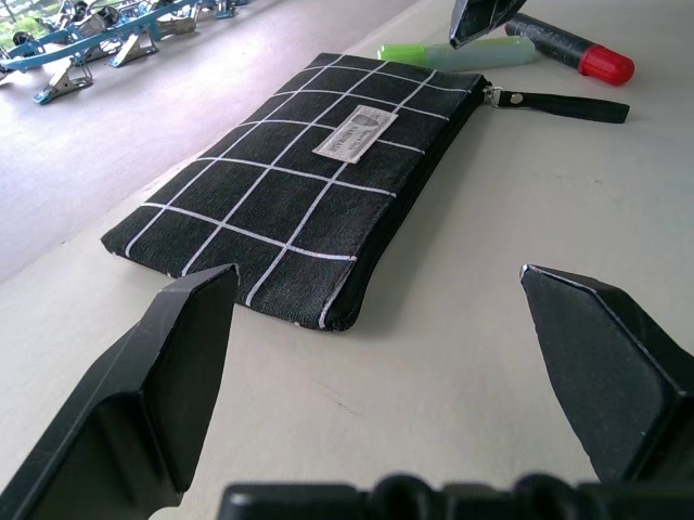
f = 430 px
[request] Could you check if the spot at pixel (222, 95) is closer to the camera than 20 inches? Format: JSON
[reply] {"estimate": true}
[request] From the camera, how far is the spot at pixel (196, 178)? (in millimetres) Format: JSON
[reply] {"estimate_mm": 221}
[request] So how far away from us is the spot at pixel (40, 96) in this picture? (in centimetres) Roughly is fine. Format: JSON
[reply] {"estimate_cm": 36}
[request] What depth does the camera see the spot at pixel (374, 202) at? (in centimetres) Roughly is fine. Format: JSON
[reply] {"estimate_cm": 19}
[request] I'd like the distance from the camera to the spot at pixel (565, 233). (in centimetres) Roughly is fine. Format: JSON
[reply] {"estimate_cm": 19}
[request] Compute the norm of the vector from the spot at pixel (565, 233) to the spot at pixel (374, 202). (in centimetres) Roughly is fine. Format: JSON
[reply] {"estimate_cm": 9}
